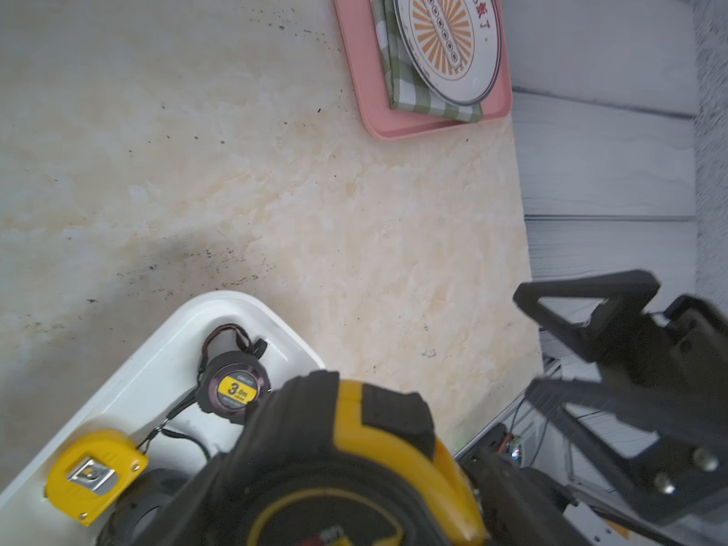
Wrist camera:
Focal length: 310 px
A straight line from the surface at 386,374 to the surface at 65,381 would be 0.334 m long.
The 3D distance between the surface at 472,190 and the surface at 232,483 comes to 0.515 m.
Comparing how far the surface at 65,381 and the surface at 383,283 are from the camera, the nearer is the surface at 65,381.
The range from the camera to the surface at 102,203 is 0.248 m.
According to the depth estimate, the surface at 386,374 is 0.416 m from the camera.
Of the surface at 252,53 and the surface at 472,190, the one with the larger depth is the surface at 472,190.
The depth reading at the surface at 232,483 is 0.066 m.
